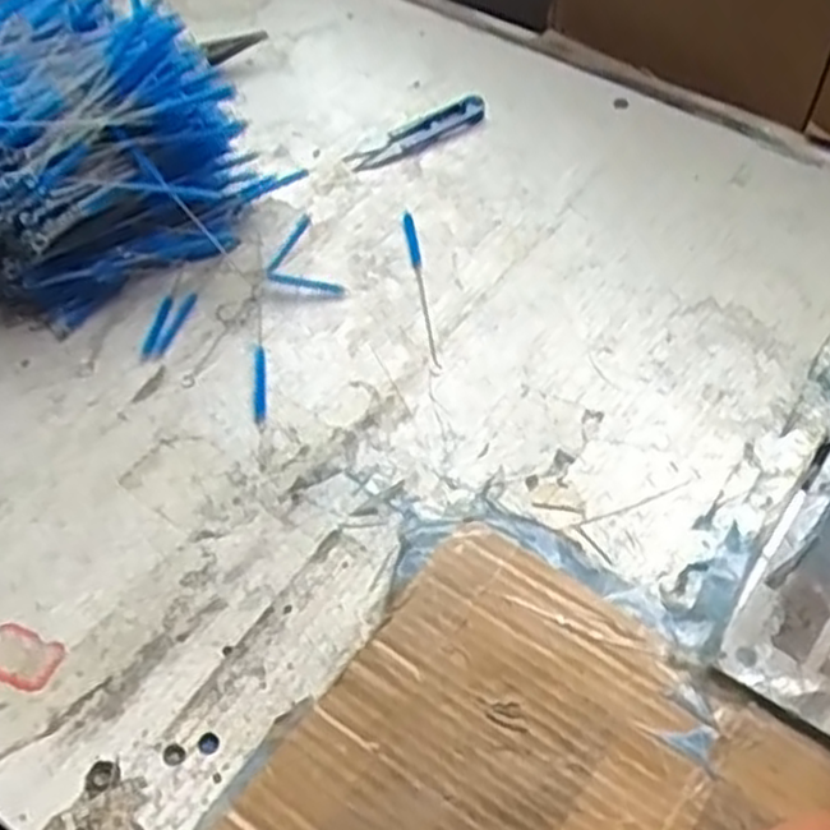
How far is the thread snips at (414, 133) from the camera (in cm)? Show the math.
Edges: (345, 163), (484, 100)
Actual span across the view ~ 10.2 cm
Span in pixels = sqrt((484 - 345)**2 + (163 - 100)**2) = 153 px
Focal length ~ 960 px
Distance from the camera = focal length * actual span / span in pixels = 960 * 10.2 / 153 = 64.0 cm
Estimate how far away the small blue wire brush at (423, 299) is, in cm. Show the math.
Edges: (405, 211), (439, 369)
Actual span across the view ~ 9.5 cm
Span in pixels = sqrt((439 - 405)**2 + (369 - 211)**2) = 162 px
Distance from the camera = focal length * actual span / span in pixels = 960 * 9.5 / 162 = 56.3 cm
